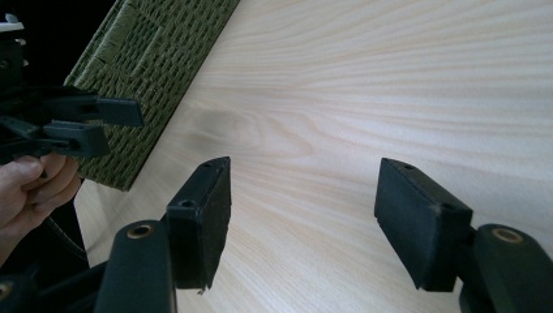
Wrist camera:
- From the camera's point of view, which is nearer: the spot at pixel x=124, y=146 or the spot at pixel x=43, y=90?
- the spot at pixel x=43, y=90
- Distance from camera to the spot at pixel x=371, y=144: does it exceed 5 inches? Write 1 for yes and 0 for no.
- 1
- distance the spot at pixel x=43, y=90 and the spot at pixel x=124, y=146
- 5.9 inches
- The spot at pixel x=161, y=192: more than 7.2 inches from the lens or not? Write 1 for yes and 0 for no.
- 1
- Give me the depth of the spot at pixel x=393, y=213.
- 3.2 inches
